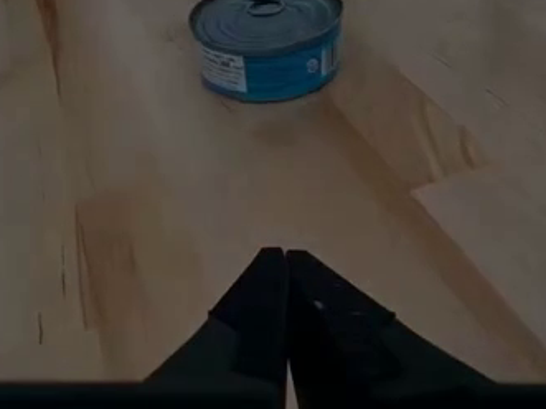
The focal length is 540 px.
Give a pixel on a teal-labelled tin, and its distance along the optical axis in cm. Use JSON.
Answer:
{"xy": [268, 40], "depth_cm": 27.3}

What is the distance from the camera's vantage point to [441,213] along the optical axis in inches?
8.81

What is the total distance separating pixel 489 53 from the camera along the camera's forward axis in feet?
1.00

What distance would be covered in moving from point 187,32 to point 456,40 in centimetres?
17.0

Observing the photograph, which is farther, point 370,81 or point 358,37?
point 358,37

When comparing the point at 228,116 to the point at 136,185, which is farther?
the point at 228,116

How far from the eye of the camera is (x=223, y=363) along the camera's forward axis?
62 millimetres

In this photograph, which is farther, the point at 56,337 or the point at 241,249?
the point at 241,249

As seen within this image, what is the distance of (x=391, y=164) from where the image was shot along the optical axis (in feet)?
0.81

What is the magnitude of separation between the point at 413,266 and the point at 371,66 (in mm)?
142

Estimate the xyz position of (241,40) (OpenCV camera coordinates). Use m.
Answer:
(-0.017, -0.086, 0.275)

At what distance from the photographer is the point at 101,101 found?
0.986 ft

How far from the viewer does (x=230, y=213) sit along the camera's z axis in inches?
9.10

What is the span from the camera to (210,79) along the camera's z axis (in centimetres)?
29.5

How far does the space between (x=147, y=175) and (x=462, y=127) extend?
15.3cm

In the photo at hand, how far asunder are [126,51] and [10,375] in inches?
8.76

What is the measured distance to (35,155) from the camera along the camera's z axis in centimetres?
27.0

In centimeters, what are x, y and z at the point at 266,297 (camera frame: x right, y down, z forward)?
(-0.1, 1.4, 8.2)
